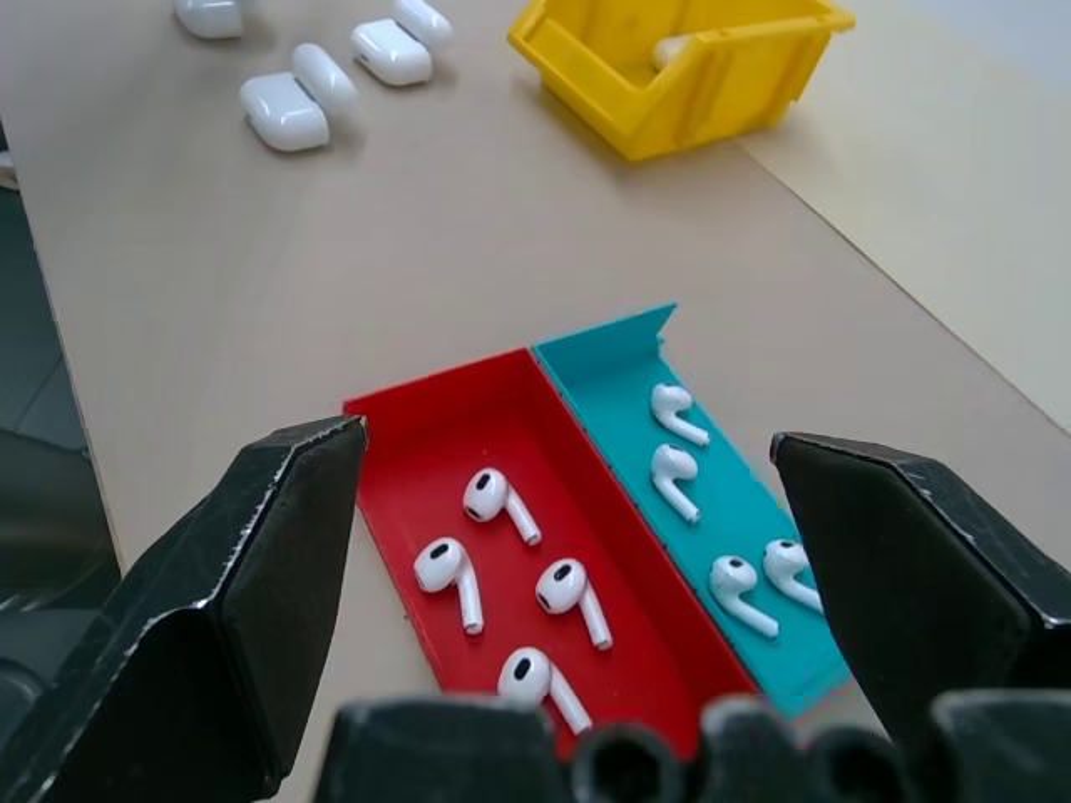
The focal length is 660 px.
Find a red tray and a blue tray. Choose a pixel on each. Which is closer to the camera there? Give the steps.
Red tray: pixel (496, 414), depth ≈ 26.1 cm
Blue tray: pixel (608, 367), depth ≈ 28.9 cm
Depths: 26.1 < 28.9
Closer: red tray
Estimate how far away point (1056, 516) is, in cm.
28.6
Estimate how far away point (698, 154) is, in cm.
42.4
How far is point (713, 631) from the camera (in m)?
0.199
